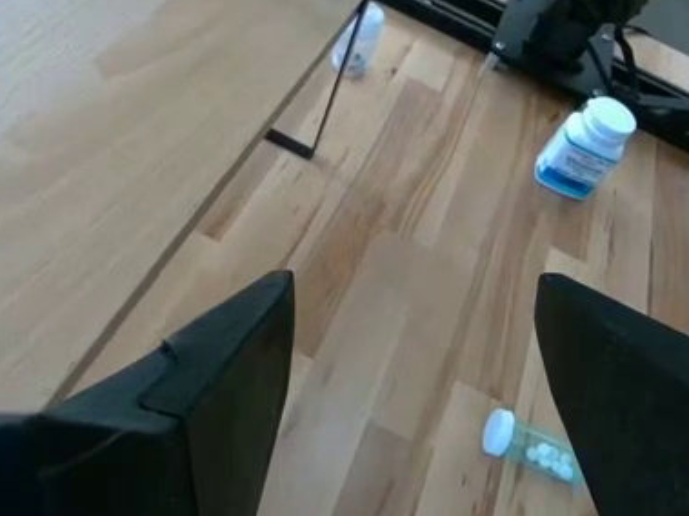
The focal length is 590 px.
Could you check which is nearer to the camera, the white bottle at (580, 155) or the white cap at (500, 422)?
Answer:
The white cap
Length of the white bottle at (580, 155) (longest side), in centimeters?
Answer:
9.0 centimeters
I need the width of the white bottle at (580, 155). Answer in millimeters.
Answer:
52 millimeters
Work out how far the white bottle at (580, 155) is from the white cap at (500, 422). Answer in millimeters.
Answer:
229 millimeters
